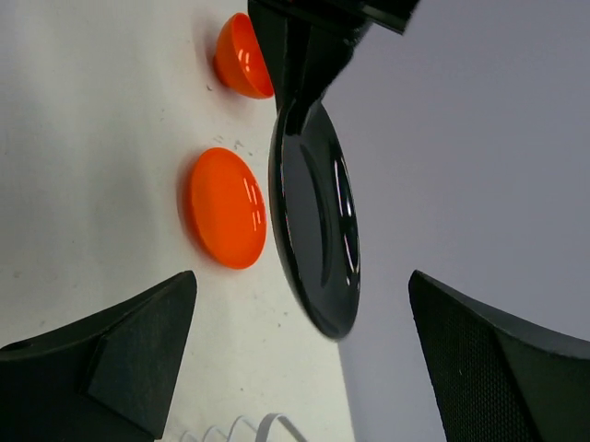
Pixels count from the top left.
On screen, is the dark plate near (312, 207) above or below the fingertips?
Above

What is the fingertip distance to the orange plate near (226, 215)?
Approx. 12.2 inches

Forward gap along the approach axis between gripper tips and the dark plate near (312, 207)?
Approx. 2.9 inches

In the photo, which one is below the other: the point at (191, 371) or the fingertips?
The point at (191, 371)

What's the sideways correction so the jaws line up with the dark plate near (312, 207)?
Right 0.3 inches

